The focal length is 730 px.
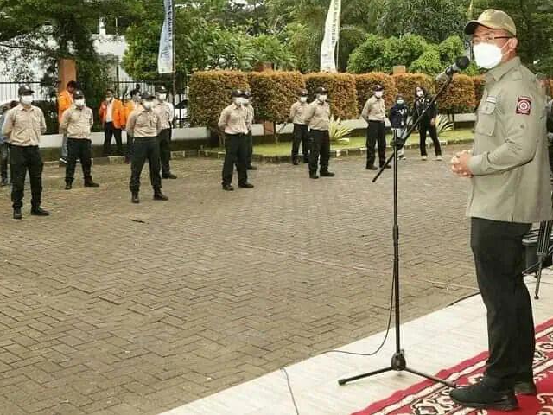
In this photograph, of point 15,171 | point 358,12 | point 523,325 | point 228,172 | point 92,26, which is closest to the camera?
point 523,325

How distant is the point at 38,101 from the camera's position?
68.7 feet

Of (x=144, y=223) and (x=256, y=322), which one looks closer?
(x=256, y=322)

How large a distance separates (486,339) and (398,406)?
4.83 feet

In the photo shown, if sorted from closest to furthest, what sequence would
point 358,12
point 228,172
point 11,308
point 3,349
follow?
point 3,349, point 11,308, point 228,172, point 358,12

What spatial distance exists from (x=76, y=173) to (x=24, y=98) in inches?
248

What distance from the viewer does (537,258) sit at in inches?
277

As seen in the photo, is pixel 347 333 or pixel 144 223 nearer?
pixel 347 333

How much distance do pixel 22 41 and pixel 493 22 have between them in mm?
19598

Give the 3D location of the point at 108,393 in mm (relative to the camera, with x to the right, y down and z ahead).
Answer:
(-1066, 1181, 4598)

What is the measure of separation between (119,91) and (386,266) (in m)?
16.2

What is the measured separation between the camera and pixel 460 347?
5064 mm

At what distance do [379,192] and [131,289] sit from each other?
770 centimetres

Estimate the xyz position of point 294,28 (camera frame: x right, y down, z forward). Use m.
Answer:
(1.00, -10.14, 41.14)

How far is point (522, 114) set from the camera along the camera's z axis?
3780 mm

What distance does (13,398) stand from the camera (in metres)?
4.55

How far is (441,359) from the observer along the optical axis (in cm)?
484

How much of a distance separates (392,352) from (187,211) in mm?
7285

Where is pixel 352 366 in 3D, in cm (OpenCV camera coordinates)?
(50, 105, 481)

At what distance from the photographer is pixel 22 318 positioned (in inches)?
244

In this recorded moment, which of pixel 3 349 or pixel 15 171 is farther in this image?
pixel 15 171

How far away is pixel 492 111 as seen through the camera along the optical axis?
3885 mm

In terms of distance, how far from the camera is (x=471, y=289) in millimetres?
6968
